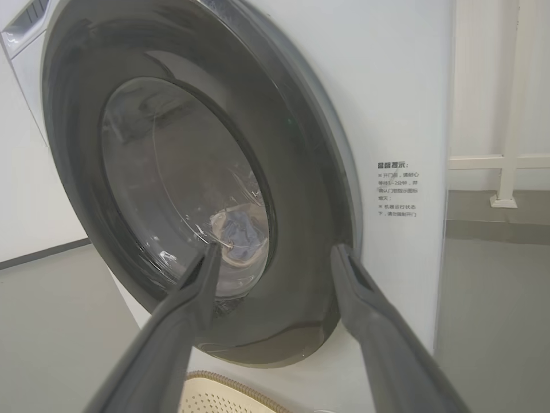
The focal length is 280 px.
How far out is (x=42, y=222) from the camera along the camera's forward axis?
147.0cm

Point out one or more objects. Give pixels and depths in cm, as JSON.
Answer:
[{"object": "door", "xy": [297, 189], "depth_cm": 24.3}]

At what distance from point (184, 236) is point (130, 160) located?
5.94 inches

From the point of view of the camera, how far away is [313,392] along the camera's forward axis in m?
0.40

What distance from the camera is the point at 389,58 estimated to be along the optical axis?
0.20m

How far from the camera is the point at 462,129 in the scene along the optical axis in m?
1.06

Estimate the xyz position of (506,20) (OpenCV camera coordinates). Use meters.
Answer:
(0.720, -0.581, 0.901)

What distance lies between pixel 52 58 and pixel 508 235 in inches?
47.20

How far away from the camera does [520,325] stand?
24.60 inches

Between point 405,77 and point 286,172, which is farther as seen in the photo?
point 286,172

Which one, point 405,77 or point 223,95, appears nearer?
point 405,77

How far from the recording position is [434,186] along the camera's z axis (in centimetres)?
21.9

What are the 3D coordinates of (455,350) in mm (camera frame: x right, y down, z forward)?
(395, 316, 597)

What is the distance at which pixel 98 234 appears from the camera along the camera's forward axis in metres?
0.45

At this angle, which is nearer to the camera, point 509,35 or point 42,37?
point 42,37

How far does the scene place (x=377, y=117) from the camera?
0.22m

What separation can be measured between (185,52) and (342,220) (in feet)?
0.64

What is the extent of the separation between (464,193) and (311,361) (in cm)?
109.4
